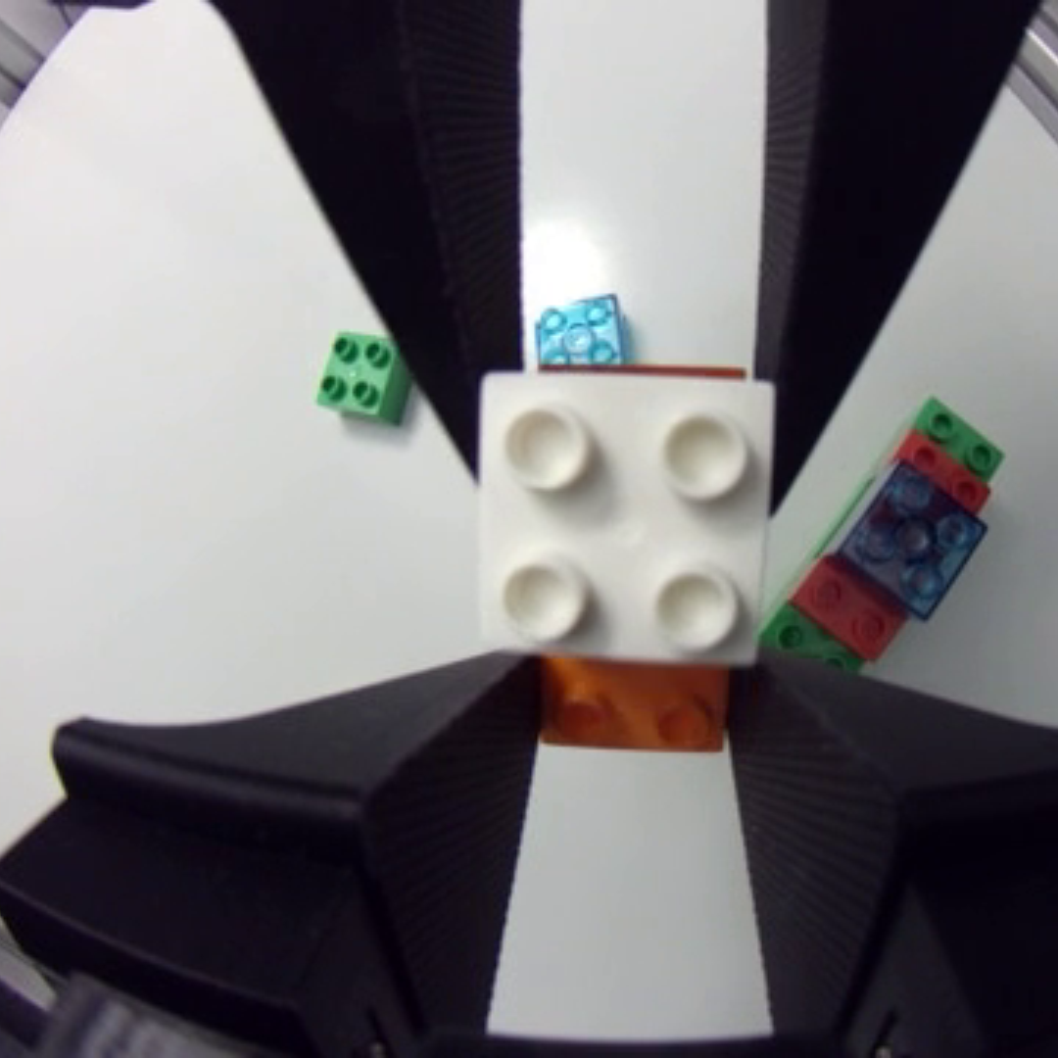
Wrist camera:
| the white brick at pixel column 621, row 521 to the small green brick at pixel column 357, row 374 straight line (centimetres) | 20.8 |
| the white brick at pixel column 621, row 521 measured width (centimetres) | 3.1 |
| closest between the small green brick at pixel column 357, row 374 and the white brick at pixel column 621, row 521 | white brick |
